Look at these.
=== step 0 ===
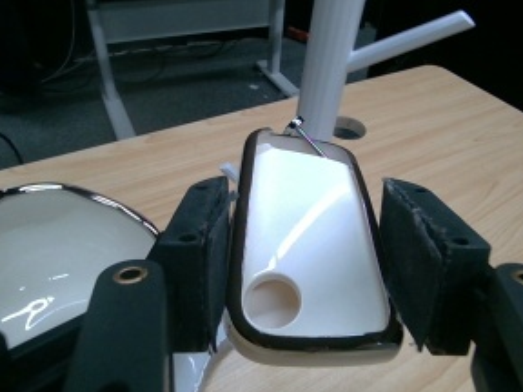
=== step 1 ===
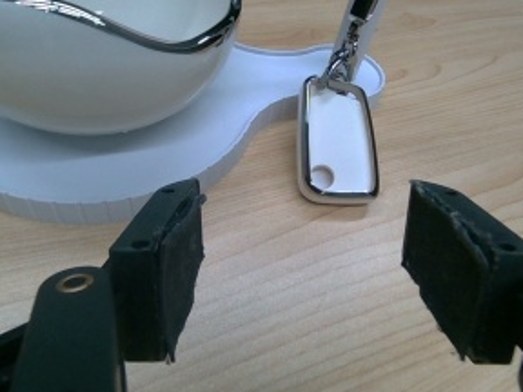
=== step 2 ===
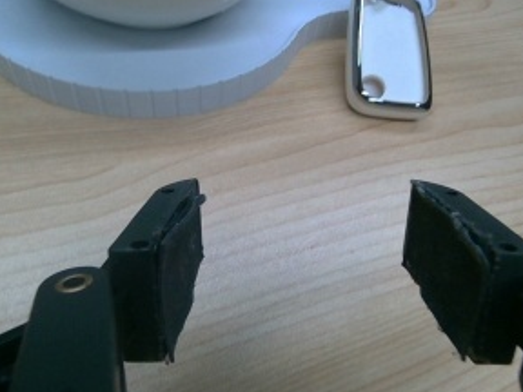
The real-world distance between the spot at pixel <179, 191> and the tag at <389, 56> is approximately 14.1 centimetres.
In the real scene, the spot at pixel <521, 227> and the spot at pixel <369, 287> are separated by 7.9 centimetres, point to point.
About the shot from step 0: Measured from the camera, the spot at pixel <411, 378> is 26.4 centimetres away.
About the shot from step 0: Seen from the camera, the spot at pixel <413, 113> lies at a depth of 50.8 centimetres.
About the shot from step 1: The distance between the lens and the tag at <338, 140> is 20.1 centimetres.
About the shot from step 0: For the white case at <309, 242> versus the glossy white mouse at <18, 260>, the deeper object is the glossy white mouse.
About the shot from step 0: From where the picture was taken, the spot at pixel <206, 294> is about 7.5 centimetres away.
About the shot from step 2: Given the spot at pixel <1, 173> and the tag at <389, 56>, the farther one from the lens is the tag at <389, 56>.
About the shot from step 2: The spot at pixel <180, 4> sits 15.4 centimetres from the camera.
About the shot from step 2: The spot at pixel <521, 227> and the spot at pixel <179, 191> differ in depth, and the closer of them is the spot at pixel <179, 191>.
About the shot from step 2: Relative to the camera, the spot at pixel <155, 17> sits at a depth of 15.8 centimetres.
